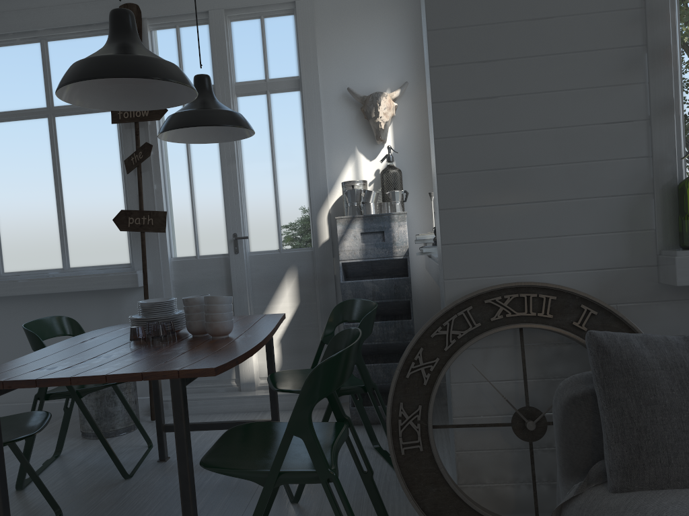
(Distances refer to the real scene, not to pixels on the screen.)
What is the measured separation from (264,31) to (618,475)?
429 cm

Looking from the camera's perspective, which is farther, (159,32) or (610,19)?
(159,32)

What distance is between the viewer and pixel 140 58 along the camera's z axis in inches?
105

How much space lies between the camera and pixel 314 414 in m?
4.68

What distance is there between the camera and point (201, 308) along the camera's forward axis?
9.96 feet

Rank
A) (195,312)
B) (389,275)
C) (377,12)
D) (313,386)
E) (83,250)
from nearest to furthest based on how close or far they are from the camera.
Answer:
1. (313,386)
2. (195,312)
3. (389,275)
4. (377,12)
5. (83,250)

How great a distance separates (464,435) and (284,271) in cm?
275

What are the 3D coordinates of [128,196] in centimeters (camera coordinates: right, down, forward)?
(-183, -61, 504)

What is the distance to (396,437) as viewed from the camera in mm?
2443

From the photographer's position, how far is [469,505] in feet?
7.73

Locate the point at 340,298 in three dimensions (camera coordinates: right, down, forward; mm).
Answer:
(-36, 247, 4939)

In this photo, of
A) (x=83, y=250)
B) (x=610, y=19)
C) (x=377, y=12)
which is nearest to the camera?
(x=610, y=19)

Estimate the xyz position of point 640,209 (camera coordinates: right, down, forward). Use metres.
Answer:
(1.21, -0.24, 2.43)

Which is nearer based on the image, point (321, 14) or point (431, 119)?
point (431, 119)

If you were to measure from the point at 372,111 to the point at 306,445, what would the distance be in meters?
3.23

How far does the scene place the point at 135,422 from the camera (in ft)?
13.8

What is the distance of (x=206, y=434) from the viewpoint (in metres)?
4.40

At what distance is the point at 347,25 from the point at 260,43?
0.73 metres

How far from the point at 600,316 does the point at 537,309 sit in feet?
0.79

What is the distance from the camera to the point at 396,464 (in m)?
2.42

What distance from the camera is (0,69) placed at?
5.15m

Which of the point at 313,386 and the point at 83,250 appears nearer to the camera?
the point at 313,386

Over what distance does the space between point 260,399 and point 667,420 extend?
3.53 m
